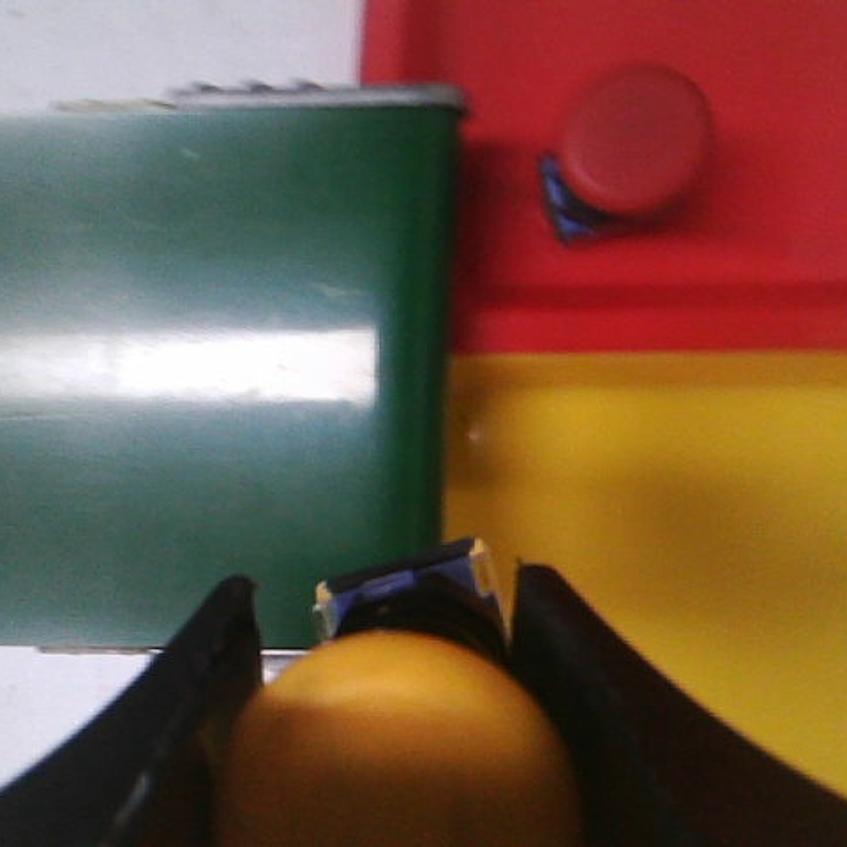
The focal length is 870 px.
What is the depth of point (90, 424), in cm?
24.0
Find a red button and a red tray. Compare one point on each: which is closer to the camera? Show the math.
Red button: at (637, 136), depth ≈ 21.7 cm
Red tray: at (810, 242), depth ≈ 28.5 cm
Comparison: 21.7 < 28.5
Closer to the camera: red button
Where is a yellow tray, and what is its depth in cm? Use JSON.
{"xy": [743, 507], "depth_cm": 29.0}
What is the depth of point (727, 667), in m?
0.292
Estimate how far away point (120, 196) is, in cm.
23.7
